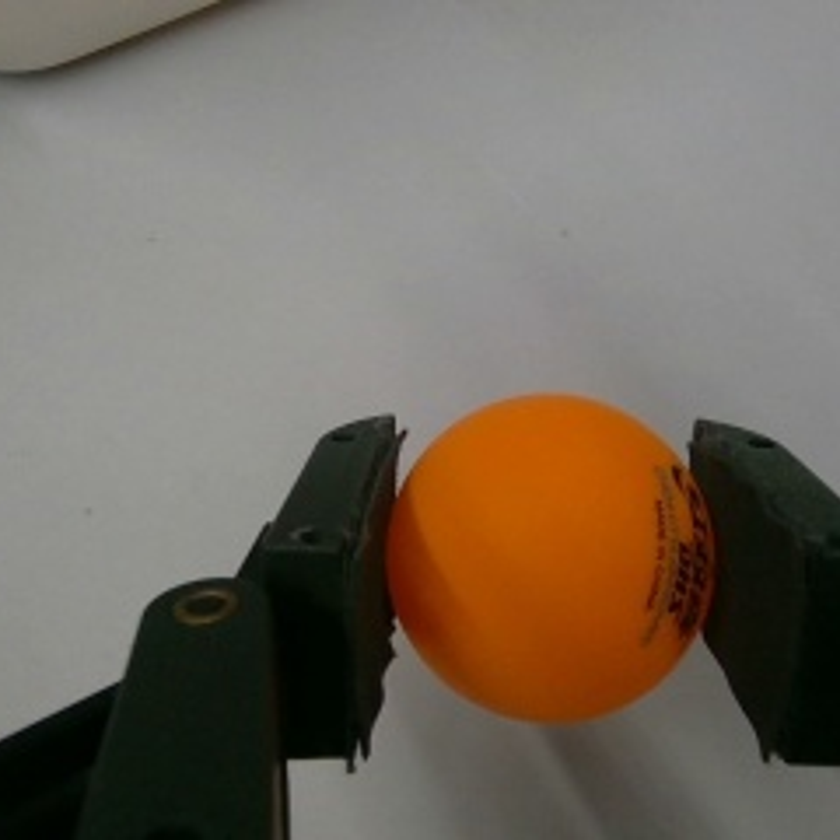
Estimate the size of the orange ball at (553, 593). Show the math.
Actual size ≈ 3.1 cm
Endpoints: (553, 397), (553, 719)
Size in the image = 719 - 397 = 322 px
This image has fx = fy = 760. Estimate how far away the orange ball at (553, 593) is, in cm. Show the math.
Depth = focal length × actual size / size in the image = 760 × 3.1 / 322 = 7.3 cm
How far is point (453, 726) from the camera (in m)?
0.138
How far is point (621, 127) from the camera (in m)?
0.208
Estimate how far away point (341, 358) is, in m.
0.176
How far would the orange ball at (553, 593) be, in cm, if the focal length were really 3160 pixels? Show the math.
Depth = focal length × actual size / size in the image = 3160 × 3.1 / 322 = 30.4 cm
